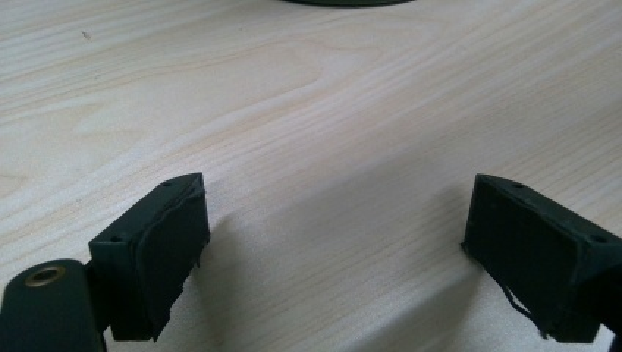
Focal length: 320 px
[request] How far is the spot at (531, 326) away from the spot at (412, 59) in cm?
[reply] 11.0 cm.
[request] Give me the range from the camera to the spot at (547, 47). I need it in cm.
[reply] 14.6 cm.
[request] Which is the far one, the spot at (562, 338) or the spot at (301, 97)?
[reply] The spot at (301, 97).
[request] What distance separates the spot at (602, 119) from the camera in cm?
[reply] 12.7 cm.
